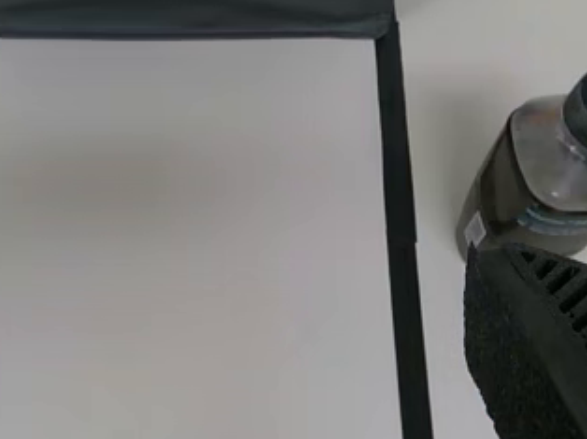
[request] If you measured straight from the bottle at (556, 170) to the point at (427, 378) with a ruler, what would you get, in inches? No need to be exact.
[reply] 6 inches
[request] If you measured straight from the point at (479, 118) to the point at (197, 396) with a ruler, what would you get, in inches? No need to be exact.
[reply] 11 inches
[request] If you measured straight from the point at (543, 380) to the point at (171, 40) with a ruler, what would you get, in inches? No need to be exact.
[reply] 19 inches
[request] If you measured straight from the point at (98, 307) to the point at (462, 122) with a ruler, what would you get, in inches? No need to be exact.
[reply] 11 inches
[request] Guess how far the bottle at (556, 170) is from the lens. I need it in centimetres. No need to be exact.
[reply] 36 centimetres
